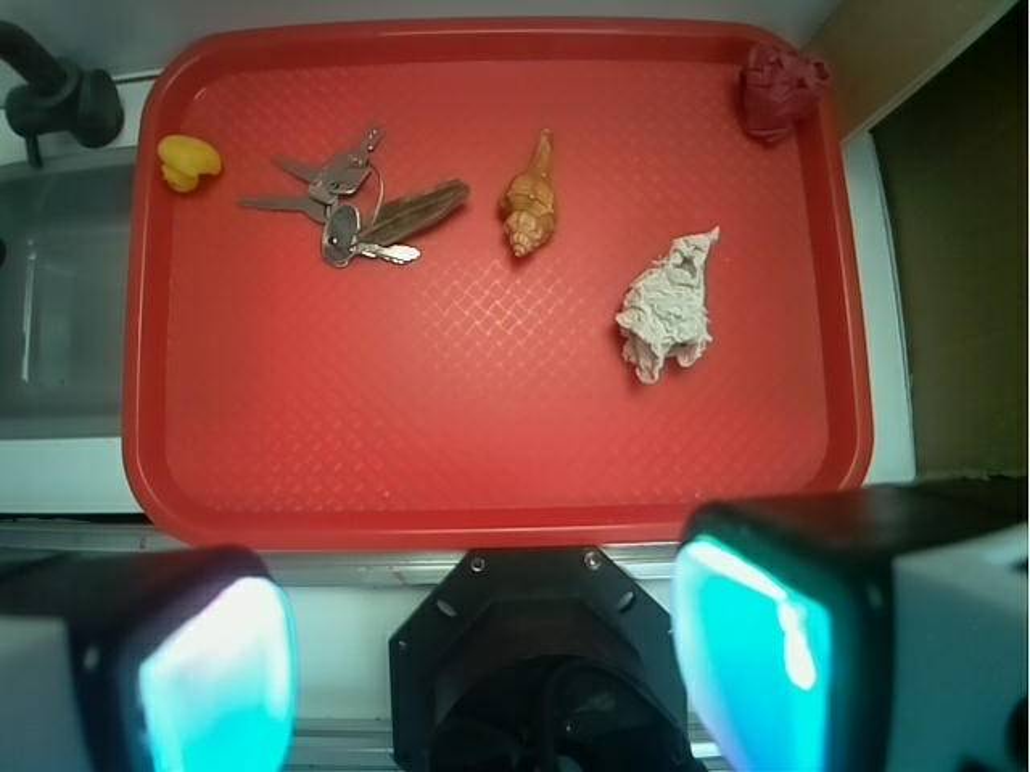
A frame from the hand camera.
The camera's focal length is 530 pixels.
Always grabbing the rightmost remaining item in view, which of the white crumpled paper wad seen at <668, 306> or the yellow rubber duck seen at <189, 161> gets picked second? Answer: the yellow rubber duck
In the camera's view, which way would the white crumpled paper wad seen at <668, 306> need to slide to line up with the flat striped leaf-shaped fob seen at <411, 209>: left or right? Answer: left
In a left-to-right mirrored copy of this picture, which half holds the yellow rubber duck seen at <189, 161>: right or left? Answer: right
